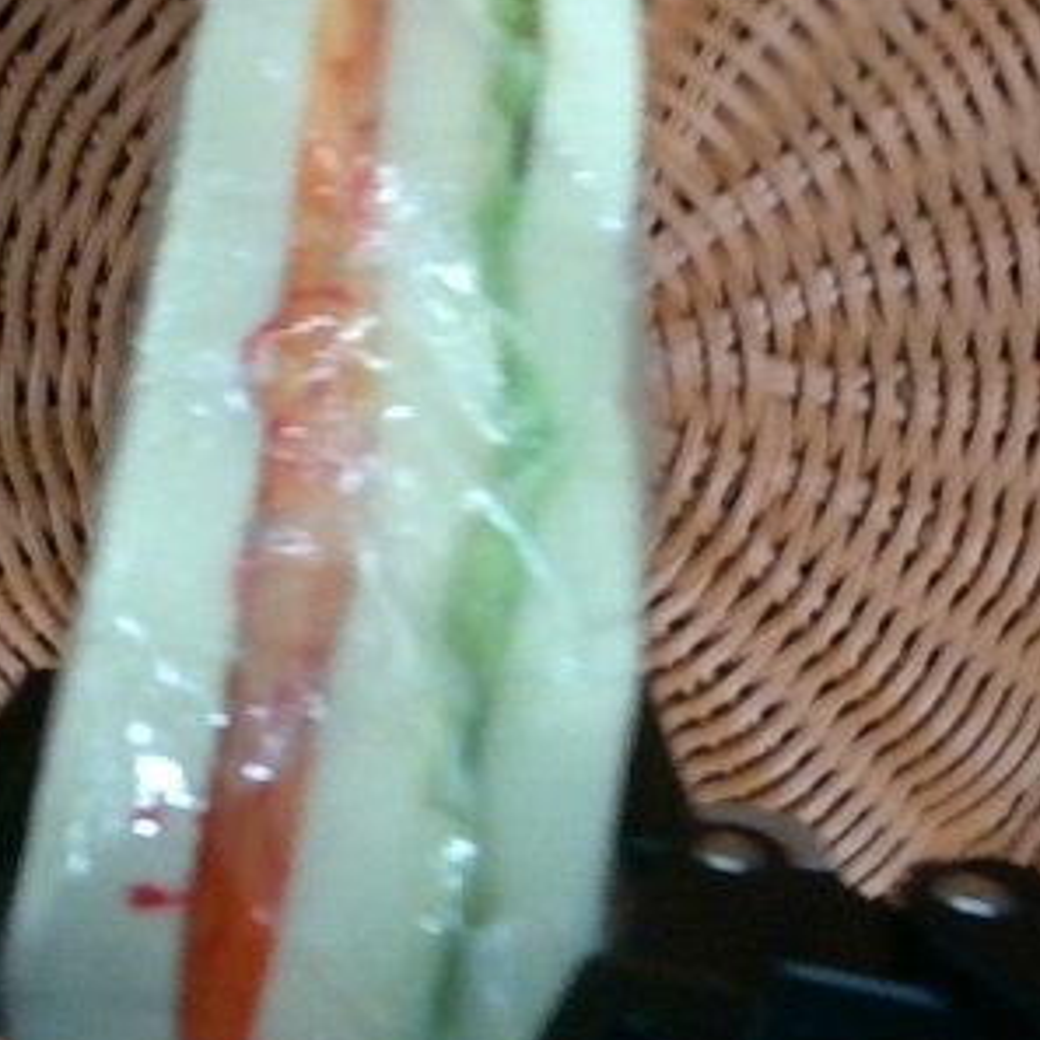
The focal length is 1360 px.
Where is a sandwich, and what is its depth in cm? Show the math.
Location: (320, 852)
Opposite edges: (113, 455), (642, 538)
Span in pixels = √((642 - 113)² + (538 - 455)²) = 535 px
Physical span ≈ 5.0 cm
Depth = focal length · physical span / span in pixels = 1360 · 5.0 / 535 = 12.7 cm
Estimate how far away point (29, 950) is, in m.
0.11
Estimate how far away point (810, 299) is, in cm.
20.0
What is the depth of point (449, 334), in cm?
13.2
